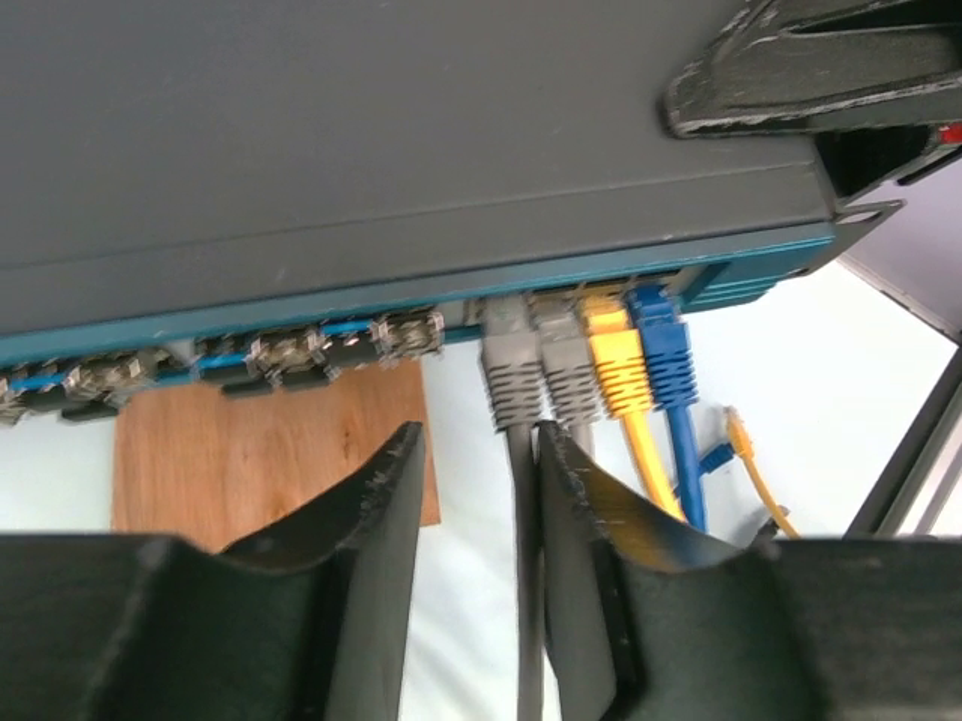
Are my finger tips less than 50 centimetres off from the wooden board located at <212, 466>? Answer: yes
